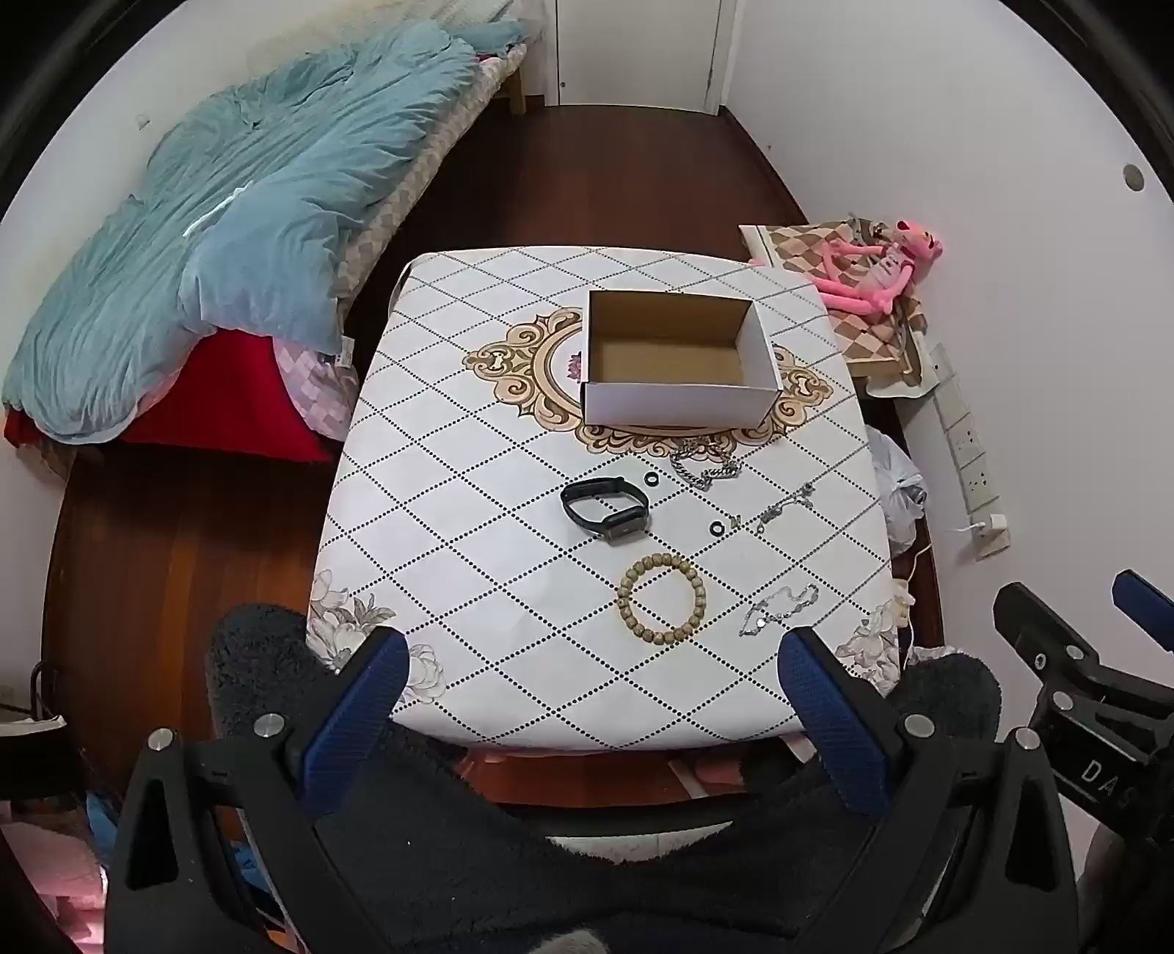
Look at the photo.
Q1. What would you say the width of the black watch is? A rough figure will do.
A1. 3 inches

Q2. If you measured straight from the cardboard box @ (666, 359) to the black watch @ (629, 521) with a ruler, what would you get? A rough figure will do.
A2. 8 inches

